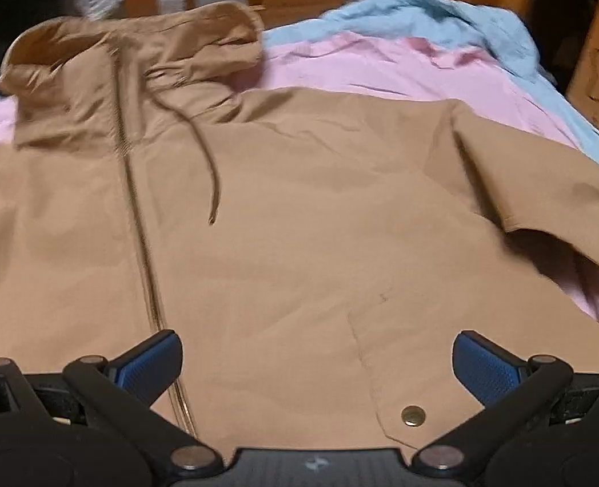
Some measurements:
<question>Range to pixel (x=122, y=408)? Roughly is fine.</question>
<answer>Roughly 7 centimetres</answer>
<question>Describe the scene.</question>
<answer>A tan jacket with a front zipper and a drawstring at the collar is laid out flat. Pink and light blue fabric lies beneath and behind it. A black gripper with blue pads reaches in from the bottom edge.</answer>
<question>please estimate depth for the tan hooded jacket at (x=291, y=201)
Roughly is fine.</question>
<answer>Roughly 32 centimetres</answer>
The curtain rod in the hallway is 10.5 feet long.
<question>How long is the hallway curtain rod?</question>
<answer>The hallway curtain rod is 10.5 feet long.</answer>
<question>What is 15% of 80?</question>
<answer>12</answer>
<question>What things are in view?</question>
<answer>Tan jacket, pink and blue fabric, black gripper</answer>
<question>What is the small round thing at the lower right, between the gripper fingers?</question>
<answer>It is a metal snap button on the jacket's pocket.</answer>
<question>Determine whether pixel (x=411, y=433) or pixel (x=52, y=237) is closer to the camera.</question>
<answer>Pixel (x=411, y=433)</answer>
